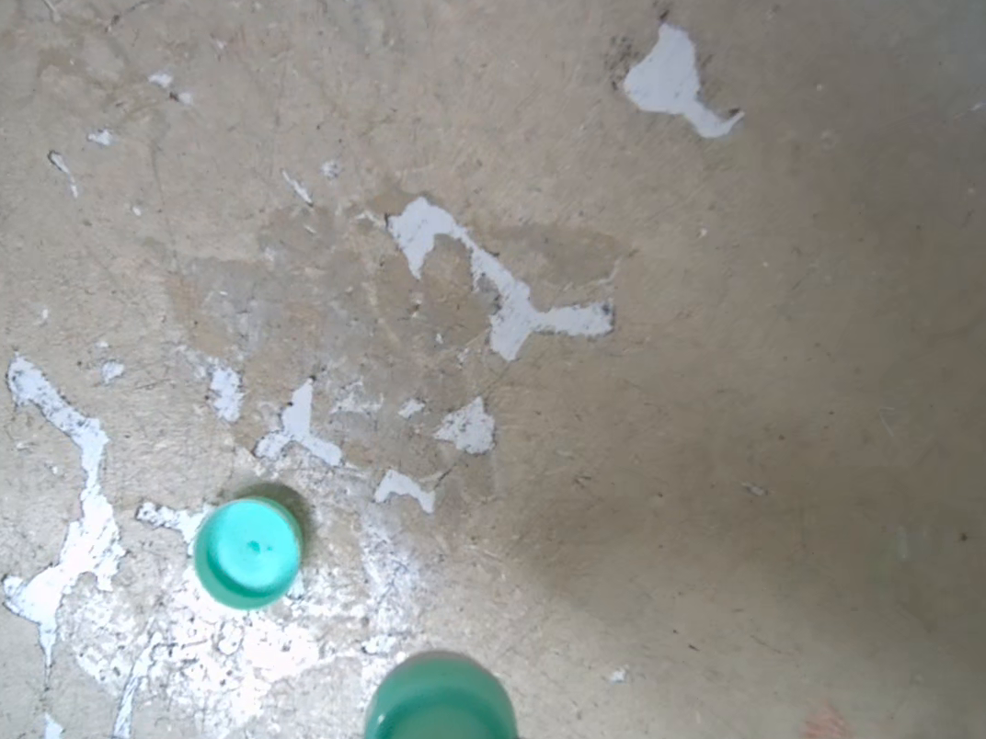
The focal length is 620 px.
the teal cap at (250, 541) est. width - 2.7 centimetres
